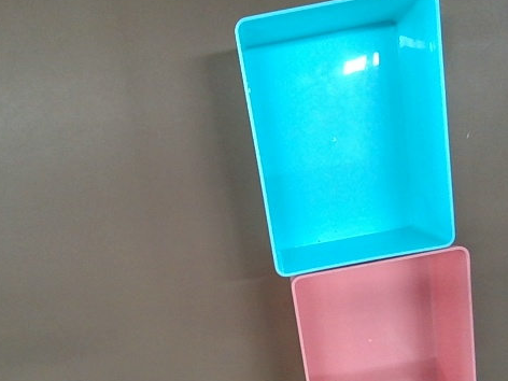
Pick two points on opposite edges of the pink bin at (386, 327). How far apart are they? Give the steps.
Actual span ≈ 25.5 cm
Opposite edges: (305, 374), (472, 347)
Span in pixels = √((472 − 305)² + (374 − 347)²) = 169 px
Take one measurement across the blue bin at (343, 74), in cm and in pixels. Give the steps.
Actual span ≈ 25.3 cm
Opposite edges: (255, 147), (445, 114)
Span in pixels = √((445 − 255)² + (147 − 114)²) = 193 px
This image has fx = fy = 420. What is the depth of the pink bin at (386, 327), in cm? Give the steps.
Depth = focal length × actual span / span in pixels = 420 × 25.5 / 169 = 63.4 cm
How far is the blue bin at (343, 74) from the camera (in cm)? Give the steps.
Depth = focal length × actual span / span in pixels = 420 × 25.3 / 193 = 55.1 cm
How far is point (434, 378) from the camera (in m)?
0.703
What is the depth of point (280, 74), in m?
0.594
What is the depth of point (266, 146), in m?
0.615
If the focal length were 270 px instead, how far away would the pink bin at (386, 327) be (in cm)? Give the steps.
Depth = focal length × actual span / span in pixels = 270 × 25.5 / 169 = 40.7 cm
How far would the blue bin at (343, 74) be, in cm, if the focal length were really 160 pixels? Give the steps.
Depth = focal length × actual span / span in pixels = 160 × 25.3 / 193 = 21.0 cm
